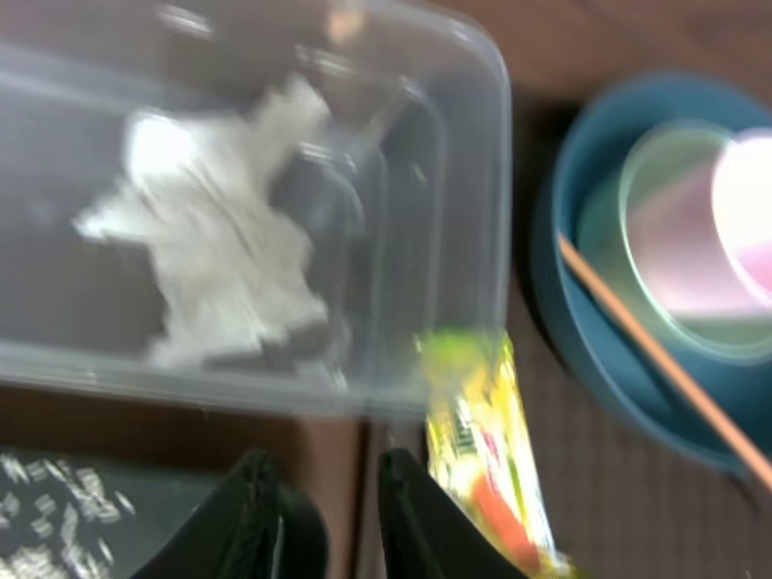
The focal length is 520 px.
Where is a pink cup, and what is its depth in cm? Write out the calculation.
Pixel: (730, 232)
Edge pixels: (730, 143), (730, 316)
Size in the image = 316 - 143 = 173 px
True size ≈ 7.3 cm
Depth = focal length · true size / size in the image = 520 · 7.3 / 173 = 21.9 cm
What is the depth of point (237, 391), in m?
0.234
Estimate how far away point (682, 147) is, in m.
0.265
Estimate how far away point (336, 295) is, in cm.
24.9
